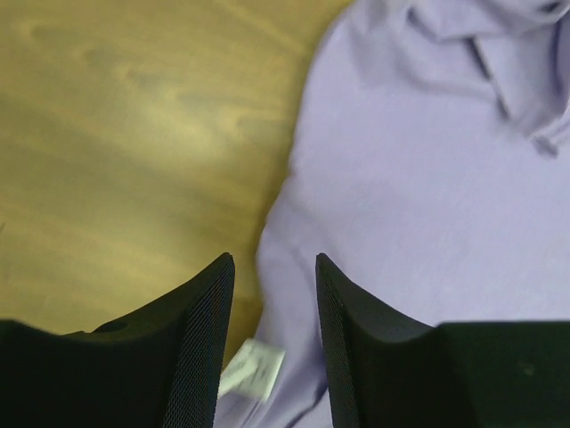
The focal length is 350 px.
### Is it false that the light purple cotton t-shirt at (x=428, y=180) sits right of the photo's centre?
no

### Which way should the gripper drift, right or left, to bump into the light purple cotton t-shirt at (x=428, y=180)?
right

